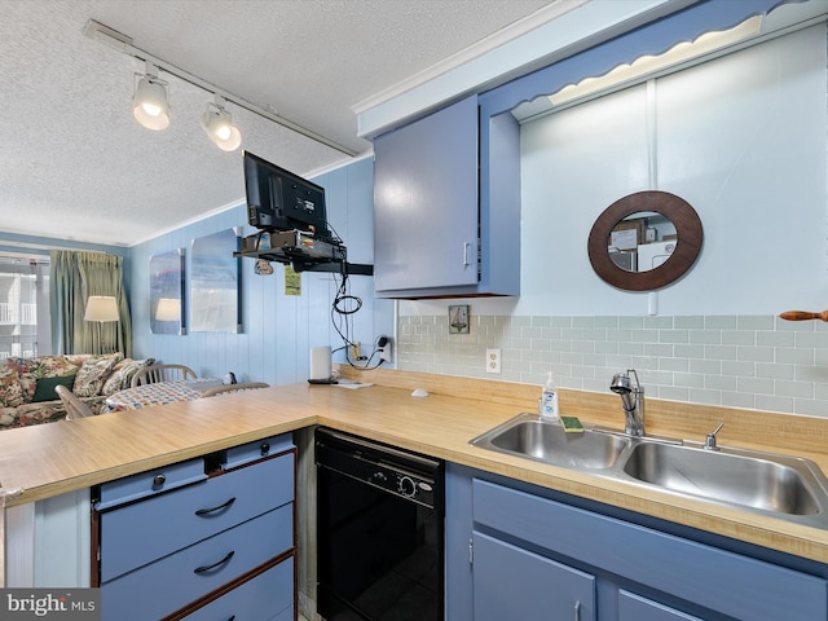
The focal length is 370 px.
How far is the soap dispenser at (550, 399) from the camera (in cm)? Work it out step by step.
Opposite edges: (548, 371), (551, 421)
Real size ~ 18.8 cm
Apparent size = sqrt((551 - 548)**2 + (421 - 371)**2) = 50 px
Depth = focal length * real size / apparent size = 370 * 18.8 / 50 = 139.1 cm
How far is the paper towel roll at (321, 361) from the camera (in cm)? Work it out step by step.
Opposite edges: (320, 346), (320, 380)
Real size ~ 20.4 cm
Apparent size = 380 - 346 = 34 px
Depth = focal length * real size / apparent size = 370 * 20.4 / 34 = 222.0 cm
